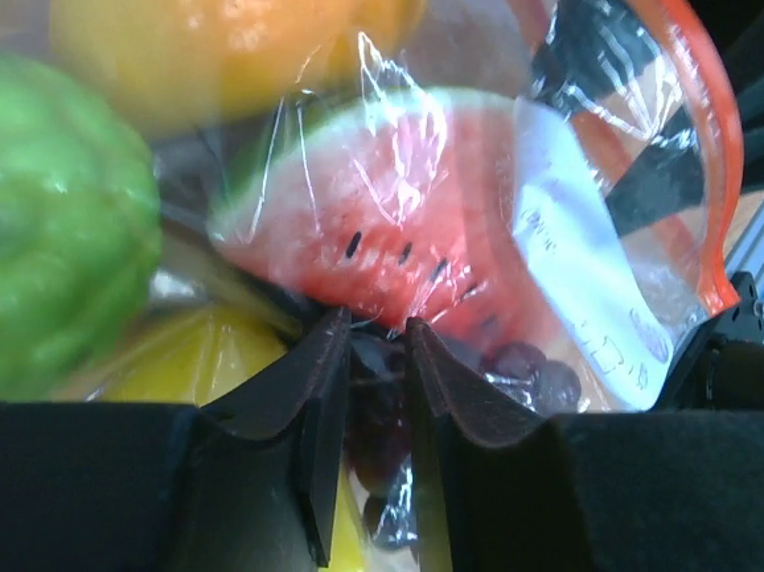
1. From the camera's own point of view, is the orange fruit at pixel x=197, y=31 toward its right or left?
left
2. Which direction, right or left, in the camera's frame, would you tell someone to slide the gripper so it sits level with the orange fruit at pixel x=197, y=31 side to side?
left
